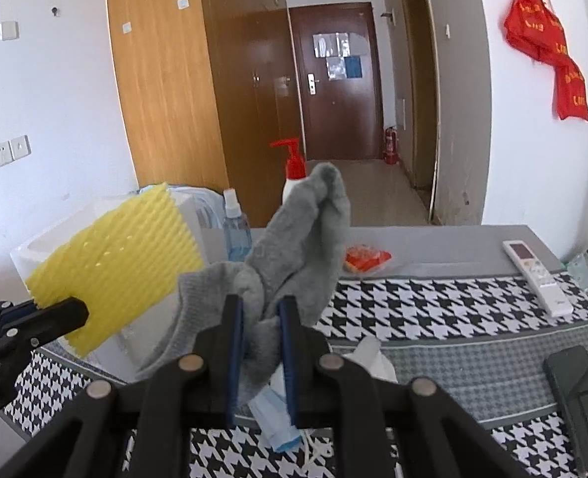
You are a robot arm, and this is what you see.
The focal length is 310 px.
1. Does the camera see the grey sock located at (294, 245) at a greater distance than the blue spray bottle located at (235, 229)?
nope
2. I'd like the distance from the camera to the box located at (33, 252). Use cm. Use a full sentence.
The z-distance from the camera to the box located at (33, 252) is 23.1cm.
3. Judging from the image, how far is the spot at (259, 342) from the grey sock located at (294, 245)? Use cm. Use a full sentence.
A straight line from the spot at (259, 342) to the grey sock located at (294, 245) would be 4.3cm long.
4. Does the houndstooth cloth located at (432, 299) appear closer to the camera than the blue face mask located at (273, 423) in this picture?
nope
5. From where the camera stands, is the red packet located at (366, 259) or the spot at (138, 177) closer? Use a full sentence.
Of the red packet located at (366, 259) and the spot at (138, 177), nearest the camera position is the red packet located at (366, 259).
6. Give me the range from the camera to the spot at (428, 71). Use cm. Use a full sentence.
Along the camera's viewing axis, the spot at (428, 71) is 217.2cm out.
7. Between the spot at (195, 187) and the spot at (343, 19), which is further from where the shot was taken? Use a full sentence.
Of the spot at (343, 19) and the spot at (195, 187), the more distant from the viewpoint is the spot at (343, 19).
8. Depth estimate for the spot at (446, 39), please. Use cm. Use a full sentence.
The picture puts the spot at (446, 39) at a depth of 131.8cm.
